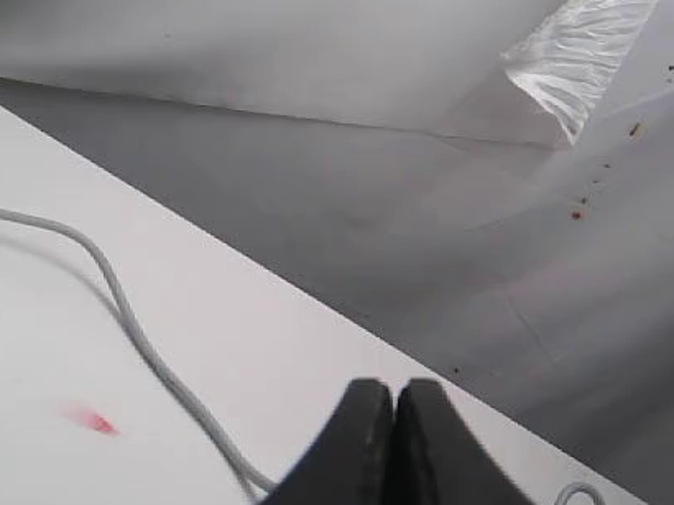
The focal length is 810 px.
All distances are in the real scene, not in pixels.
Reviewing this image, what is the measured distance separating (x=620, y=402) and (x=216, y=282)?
57.6 centimetres

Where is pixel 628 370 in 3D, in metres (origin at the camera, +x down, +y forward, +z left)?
(0.145, 0.979, -0.358)

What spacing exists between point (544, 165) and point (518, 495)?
0.881 meters

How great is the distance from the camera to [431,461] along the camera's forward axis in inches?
3.54

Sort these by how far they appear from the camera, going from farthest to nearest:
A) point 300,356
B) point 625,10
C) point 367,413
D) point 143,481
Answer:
point 625,10
point 300,356
point 143,481
point 367,413

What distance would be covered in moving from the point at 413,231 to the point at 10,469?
63.5 cm

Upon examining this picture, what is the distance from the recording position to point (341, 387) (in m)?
0.624

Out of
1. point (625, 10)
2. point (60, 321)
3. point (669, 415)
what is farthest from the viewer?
point (669, 415)

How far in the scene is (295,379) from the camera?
605mm

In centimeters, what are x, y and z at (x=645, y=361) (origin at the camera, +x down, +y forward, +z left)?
(13.2, 97.0, -37.5)

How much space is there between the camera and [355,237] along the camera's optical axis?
39.26 inches

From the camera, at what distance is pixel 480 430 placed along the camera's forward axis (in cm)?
67.1

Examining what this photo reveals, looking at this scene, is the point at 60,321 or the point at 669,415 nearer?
the point at 60,321

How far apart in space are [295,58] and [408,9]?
0.142 m

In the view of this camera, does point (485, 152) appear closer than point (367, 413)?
No

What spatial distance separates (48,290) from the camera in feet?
1.815

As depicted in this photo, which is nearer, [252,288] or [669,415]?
[252,288]

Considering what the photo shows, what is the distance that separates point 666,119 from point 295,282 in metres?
0.482

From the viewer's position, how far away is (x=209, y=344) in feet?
1.932

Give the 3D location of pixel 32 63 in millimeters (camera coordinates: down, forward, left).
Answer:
(-224, 988, 359)

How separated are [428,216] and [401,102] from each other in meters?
0.140

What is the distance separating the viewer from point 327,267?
3.337 feet

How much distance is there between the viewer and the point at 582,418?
100.7 cm
